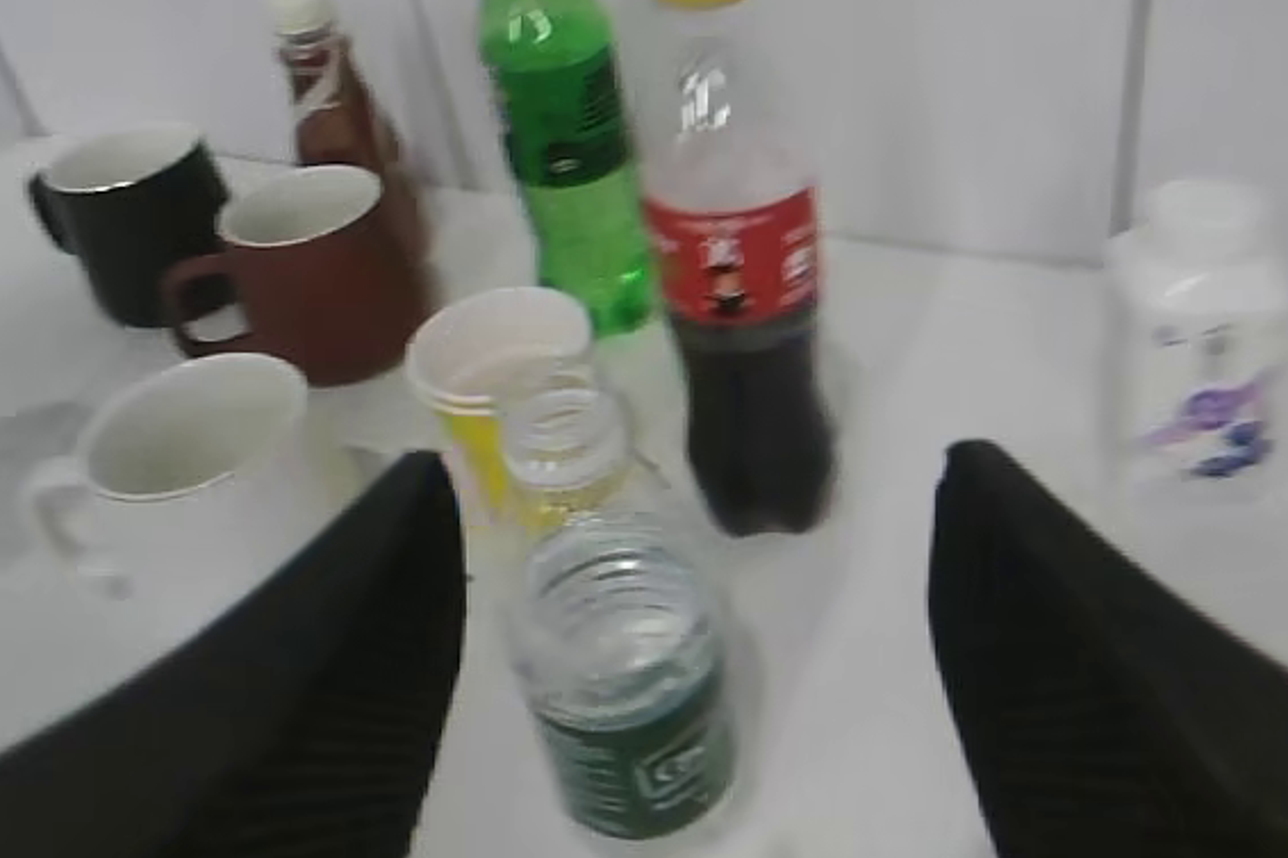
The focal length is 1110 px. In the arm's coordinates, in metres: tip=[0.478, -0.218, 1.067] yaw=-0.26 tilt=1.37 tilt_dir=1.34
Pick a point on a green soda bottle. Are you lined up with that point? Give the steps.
Green soda bottle: at (549, 60)
Spot straight below the gripper: below the image
Offset right in the image ≈ -0.081 m
Offset up in the image ≈ 0.410 m
Image right, in the arm's axes = (cos(yaw), sin(yaw)) = (cos(-0.26), sin(-0.26)) = (0.966, -0.257)
Image up, in the arm's axes = (-sin(yaw), cos(yaw)) = (0.257, 0.966)
Move = offset right * image right + offset up * image up = -0.081 * (0.966, -0.257) + 0.410 * (0.257, 0.966) = (0.027, 0.417) m
Target = tip + move = (0.478, -0.218) + (0.027, 0.417) = (0.505, 0.199) m
Distance to move = sqrt(0.027^2 + 0.417^2) = 0.418 m
Lined up (within 0.02 m)? 0.418 >= 0.02, so no
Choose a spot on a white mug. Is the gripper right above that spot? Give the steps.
White mug: at (203, 440)
Spot straight below the gripper: below the image
Offset right in the image ≈ -0.224 m
Offset up in the image ≈ 0.254 m
Image right, in the arm's axes = (cos(yaw), sin(yaw)) = (cos(-0.26), sin(-0.26)) = (0.966, -0.257)
Image up, in the arm's axes = (-sin(yaw), cos(yaw)) = (0.257, 0.966)
Move = offset right * image right + offset up * image up = -0.224 * (0.966, -0.257) + 0.254 * (0.257, 0.966) = (-0.151, 0.303) m
Target = tip + move = (0.478, -0.218) + (-0.151, 0.303) = (0.327, 0.085) m
Distance to move = sqrt((-0.151)^2 + 0.303^2) = 0.339 m
Lined up (within 0.02 m)? 0.339 >= 0.02, so no
